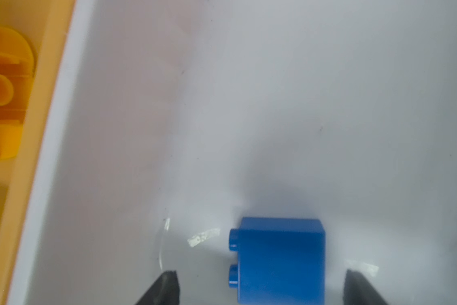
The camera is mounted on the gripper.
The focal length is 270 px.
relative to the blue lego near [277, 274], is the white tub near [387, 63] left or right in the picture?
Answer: Right.
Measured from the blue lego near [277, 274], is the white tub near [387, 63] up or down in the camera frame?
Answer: Up.
